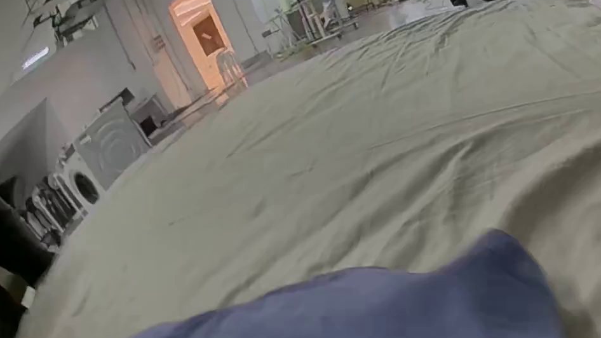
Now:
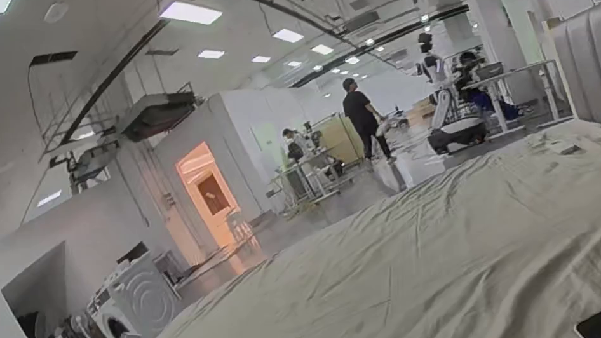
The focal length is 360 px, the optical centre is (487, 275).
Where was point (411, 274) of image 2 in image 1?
[356, 132]
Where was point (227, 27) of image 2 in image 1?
out of view
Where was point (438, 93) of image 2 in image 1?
out of view
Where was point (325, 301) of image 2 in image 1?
[242, 161]
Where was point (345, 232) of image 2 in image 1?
[309, 71]
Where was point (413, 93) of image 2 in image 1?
out of view
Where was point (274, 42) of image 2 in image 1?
out of view
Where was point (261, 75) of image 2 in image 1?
out of view
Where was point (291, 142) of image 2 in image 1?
out of view
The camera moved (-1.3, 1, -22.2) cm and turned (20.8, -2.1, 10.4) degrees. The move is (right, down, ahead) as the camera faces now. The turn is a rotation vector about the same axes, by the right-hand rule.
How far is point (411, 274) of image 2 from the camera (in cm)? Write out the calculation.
Same point in image 1: (356, 132)
Lens distortion: too large to triangulate
Depth ≈ 61.7 cm
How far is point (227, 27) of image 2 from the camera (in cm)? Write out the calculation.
Same point in image 1: out of view, so can't triangulate
Depth ≈ 495.7 cm
